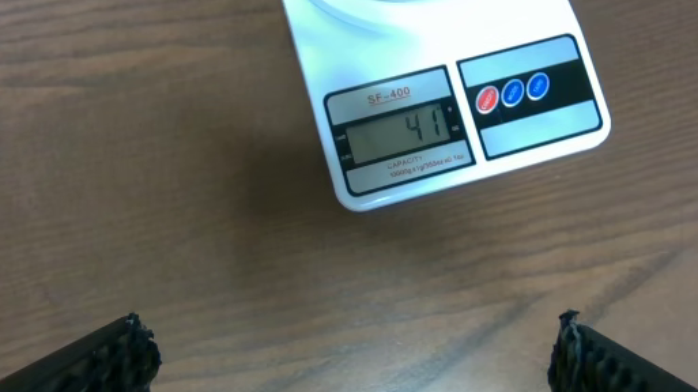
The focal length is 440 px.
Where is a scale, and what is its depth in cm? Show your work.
Pixel: (455, 90)
Edges: (306, 83), (572, 9)
Apparent span = √((572 − 306)² + (83 − 9)²) = 276 px
Real span ≈ 15.0 cm
Distance = focal length × real span / apparent span = 440 × 15.0 / 276 = 23.9 cm
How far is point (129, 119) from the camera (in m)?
0.245
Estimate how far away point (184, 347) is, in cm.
21.9
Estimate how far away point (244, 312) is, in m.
0.223
